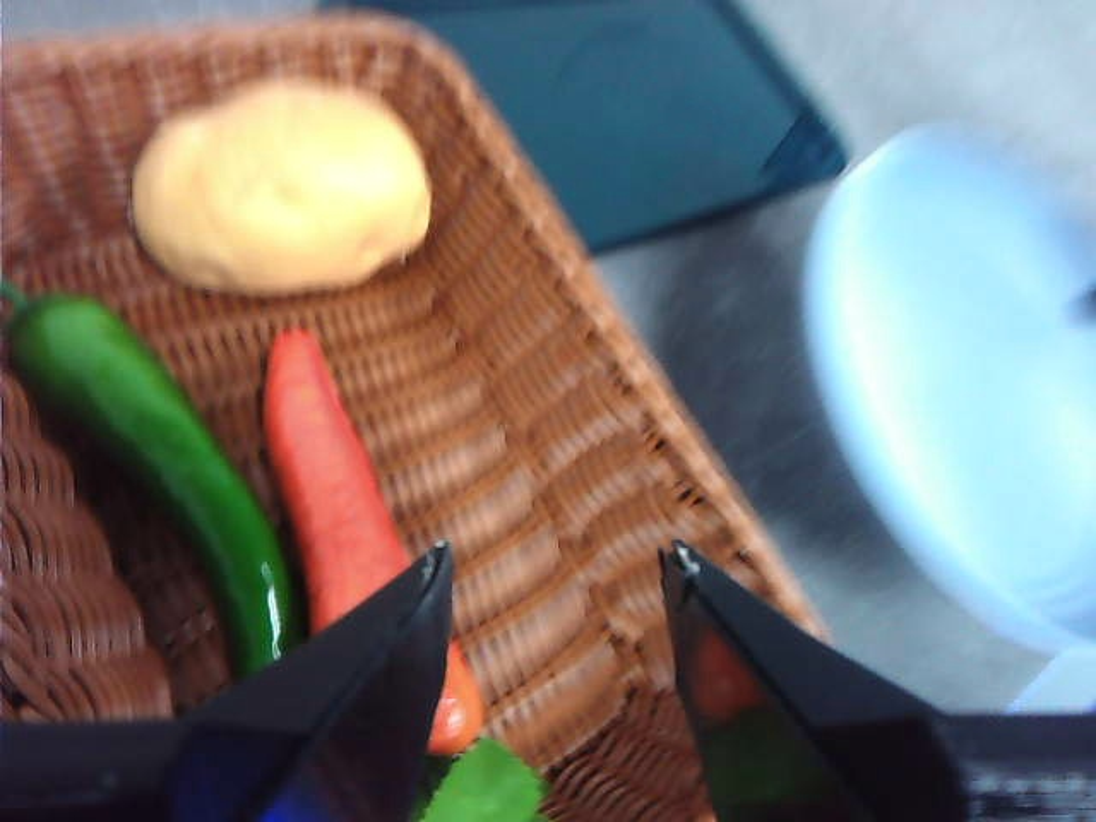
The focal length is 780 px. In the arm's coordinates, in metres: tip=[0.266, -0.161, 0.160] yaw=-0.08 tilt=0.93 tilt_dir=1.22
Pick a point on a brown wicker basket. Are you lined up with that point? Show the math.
Brown wicker basket: at (531, 440)
Going straight down, the gripper lands at: (410, 727)
Offset right in the picture ≈ 0.033 m
Offset up in the picture ≈ 0.099 m
Picture right, in the arm's axes = (cos(yaw), sin(yaw)) = (cos(-0.08), sin(-0.08)) = (0.997, -0.080)
Picture up, in the arm's axes = (-sin(yaw), cos(yaw)) = (0.080, 0.997)
Move = offset right × picture right + offset up × picture up = 0.033 × (0.997, -0.080) + 0.099 × (0.080, 0.997) = (0.041, 0.096) m
Goal = tip + move = (0.266, -0.161) + (0.041, 0.096) = (0.307, -0.065) m
Length of the move = √(0.041² + 0.096²) = 0.104 m
Lined up (within 0.02 m)? 0.104 ≥ 0.02, so no
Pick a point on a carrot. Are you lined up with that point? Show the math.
Carrot: at (348, 540)
Going straight down, the gripper lands at: (410, 727)
Offset right in the picture ≈ -0.029 m
Offset up in the picture ≈ 0.045 m
Picture right, in the arm's axes = (cos(yaw), sin(yaw)) = (cos(-0.08), sin(-0.08)) = (0.997, -0.080)
Picture up, in the arm's axes = (-sin(yaw), cos(yaw)) = (0.080, 0.997)
Move = offset right × picture right + offset up × picture up = -0.029 × (0.997, -0.080) + 0.045 × (0.080, 0.997) = (-0.025, 0.047) m
Goal = tip + move = (0.266, -0.161) + (-0.025, 0.047) = (0.241, -0.114) m
Length of the move = √((-0.025)² + 0.047²) = 0.053 m
Lined up (within 0.02 m)? 0.053 ≥ 0.02, so no
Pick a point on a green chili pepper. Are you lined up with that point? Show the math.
Green chili pepper: at (81, 360)
Going straight down, the gripper lands at: (410, 727)
Offset right in the picture ≈ -0.107 m
Offset up in the picture ≈ 0.088 m
Picture right, in the arm's axes = (cos(yaw), sin(yaw)) = (cos(-0.08), sin(-0.08)) = (0.997, -0.080)
Picture up, in the arm's axes = (-sin(yaw), cos(yaw)) = (0.080, 0.997)
Move = offset right × picture right + offset up × picture up = -0.107 × (0.997, -0.080) + 0.088 × (0.080, 0.997) = (-0.100, 0.096) m
Goal = tip + move = (0.266, -0.161) + (-0.100, 0.096) = (0.166, -0.065) m
Length of the move = √((-0.100)² + 0.096²) = 0.139 m
Lined up (within 0.02 m)? 0.139 ≥ 0.02, so no
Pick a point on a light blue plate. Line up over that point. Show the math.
Light blue plate: at (949, 266)
Going straight down, the gripper lands at: (410, 727)
Offset right in the picture ≈ 0.240 m
Offset up in the picture ≈ 0.219 m
Picture right, in the arm's axes = (cos(yaw), sin(yaw)) = (cos(-0.08), sin(-0.08)) = (0.997, -0.080)
Picture up, in the arm's axes = (-sin(yaw), cos(yaw)) = (0.080, 0.997)
Move = offset right × picture right + offset up × picture up = 0.240 × (0.997, -0.080) + 0.219 × (0.080, 0.997) = (0.257, 0.199) m
Goal = tip + move = (0.266, -0.161) + (0.257, 0.199) = (0.523, 0.038) m
Length of the move = √(0.257² + 0.199²) = 0.325 m
Lined up to begin with (within 0.02 m)? 0.325 ≥ 0.02, so no
